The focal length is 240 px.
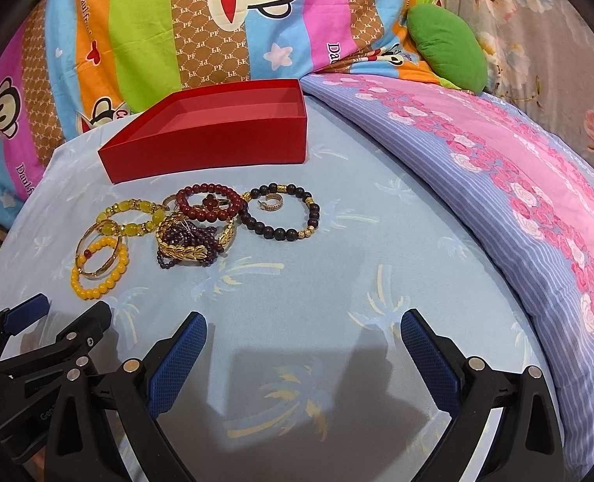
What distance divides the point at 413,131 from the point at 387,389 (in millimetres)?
252

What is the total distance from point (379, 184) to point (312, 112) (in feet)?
0.718

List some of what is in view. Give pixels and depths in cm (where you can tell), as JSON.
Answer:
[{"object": "black bead bracelet", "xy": [283, 232]}, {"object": "green cushion", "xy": [447, 43]}, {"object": "pink flowered sheet", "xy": [497, 160], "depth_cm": 20.7}, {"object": "dark red bead bracelet", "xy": [209, 190]}, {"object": "gold leaf bracelet", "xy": [194, 253]}, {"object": "small gold ring", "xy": [270, 203]}]

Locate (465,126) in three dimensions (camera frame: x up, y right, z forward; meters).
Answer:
(0.178, 0.254, 0.272)

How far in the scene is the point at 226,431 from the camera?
0.274 ft

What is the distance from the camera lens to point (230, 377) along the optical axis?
10.3 centimetres

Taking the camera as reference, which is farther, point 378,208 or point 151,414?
point 378,208

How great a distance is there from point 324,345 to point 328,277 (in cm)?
4.3

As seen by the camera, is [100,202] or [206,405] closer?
[206,405]

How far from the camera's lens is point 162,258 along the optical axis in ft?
0.502

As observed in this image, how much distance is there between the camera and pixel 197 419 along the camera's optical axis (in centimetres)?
8.6

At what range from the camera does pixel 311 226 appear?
0.550ft

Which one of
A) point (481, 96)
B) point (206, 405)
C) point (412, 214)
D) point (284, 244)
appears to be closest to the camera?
point (206, 405)

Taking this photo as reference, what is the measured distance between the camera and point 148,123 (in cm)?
29.0

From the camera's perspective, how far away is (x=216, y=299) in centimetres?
13.5

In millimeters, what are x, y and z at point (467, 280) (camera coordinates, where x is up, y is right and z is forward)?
(-27, 120, 137)

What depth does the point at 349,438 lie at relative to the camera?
8.1cm

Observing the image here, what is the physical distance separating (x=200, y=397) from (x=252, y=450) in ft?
0.121
